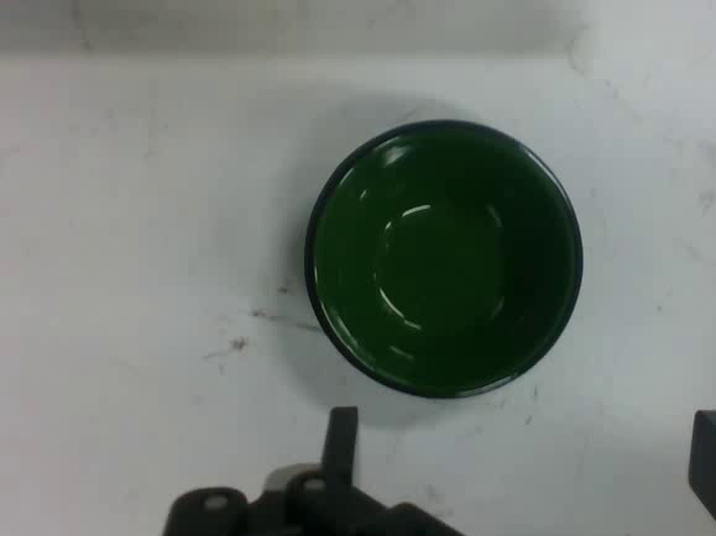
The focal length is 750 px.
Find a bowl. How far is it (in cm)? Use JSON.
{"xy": [445, 256], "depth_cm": 47.3}
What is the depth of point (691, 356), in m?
0.485
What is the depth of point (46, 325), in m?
0.476
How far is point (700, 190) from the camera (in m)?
0.487
